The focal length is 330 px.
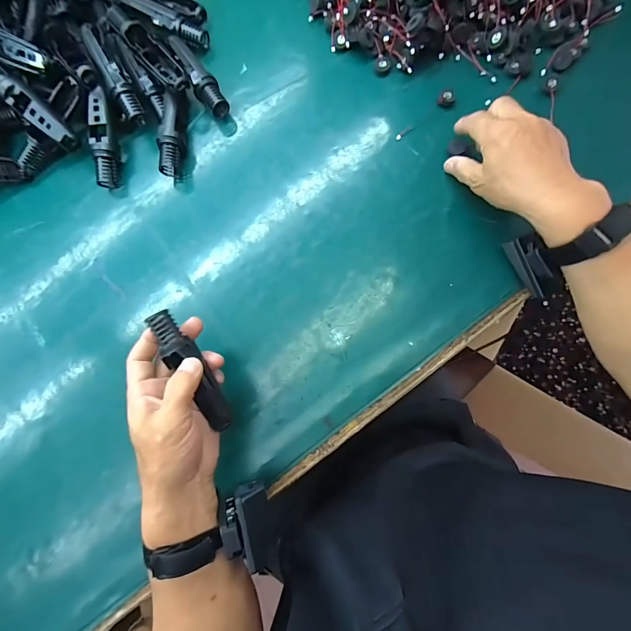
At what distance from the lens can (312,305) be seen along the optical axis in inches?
15.22

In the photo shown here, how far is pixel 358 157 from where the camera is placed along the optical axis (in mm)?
407

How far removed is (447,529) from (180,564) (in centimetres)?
22.3

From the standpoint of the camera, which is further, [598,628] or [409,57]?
[409,57]

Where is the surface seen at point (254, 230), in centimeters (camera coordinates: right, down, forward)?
(-7.3, -10.1, 39.8)

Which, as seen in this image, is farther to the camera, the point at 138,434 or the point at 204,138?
the point at 204,138

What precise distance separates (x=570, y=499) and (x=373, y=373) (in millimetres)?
193

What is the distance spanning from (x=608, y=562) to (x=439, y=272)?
27.0 cm

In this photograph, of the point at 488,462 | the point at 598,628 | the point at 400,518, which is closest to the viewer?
the point at 598,628

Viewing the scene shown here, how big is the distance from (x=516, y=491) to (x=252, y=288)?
33.0 cm

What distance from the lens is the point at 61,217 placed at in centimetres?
41.6

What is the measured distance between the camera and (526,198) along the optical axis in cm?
31.2

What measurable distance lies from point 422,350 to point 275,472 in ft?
0.683

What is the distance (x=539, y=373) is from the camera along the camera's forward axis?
842 millimetres

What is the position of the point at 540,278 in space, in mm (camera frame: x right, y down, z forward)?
(232, -38, 344)

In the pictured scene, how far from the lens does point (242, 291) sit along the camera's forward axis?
1.277ft

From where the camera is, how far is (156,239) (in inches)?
15.94

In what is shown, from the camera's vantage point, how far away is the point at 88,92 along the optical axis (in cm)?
40.1

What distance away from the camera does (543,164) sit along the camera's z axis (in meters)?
0.303

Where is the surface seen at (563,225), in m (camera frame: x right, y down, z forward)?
(0.223, -0.081, 0.298)

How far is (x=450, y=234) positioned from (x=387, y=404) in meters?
0.208

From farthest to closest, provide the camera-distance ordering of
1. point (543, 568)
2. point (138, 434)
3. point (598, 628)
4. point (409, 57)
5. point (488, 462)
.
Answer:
point (409, 57) → point (488, 462) → point (138, 434) → point (543, 568) → point (598, 628)
